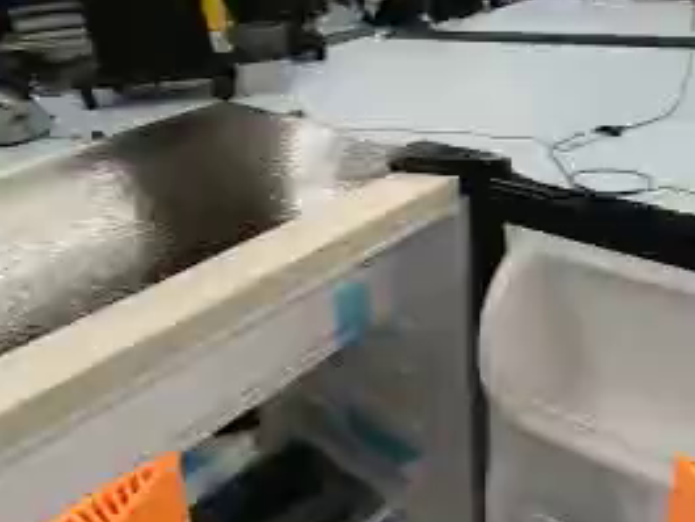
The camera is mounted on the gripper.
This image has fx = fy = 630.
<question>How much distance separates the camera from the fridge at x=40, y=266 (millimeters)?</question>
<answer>455 mm</answer>
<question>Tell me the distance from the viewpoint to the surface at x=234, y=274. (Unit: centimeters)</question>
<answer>40.8 cm</answer>
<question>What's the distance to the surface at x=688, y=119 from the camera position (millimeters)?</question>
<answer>2868 mm</answer>
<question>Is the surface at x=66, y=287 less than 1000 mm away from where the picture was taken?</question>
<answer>Yes</answer>
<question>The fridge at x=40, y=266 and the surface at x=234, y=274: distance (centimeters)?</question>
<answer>14.3 cm</answer>
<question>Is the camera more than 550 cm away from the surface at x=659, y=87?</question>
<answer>No</answer>
